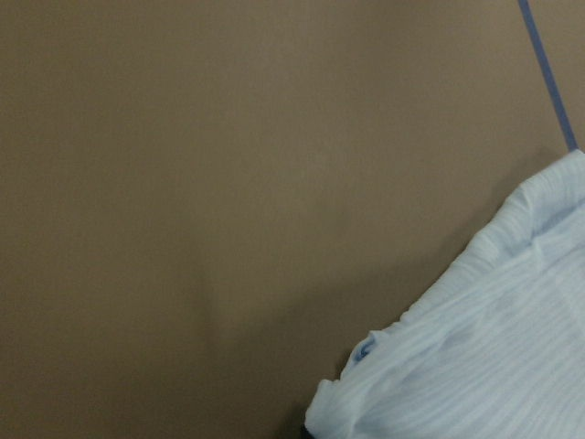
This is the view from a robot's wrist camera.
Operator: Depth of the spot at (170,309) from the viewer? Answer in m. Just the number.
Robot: 0.157
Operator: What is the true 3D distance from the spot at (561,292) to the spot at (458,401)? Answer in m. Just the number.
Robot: 0.092
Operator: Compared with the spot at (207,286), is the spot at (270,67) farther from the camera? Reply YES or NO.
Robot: YES
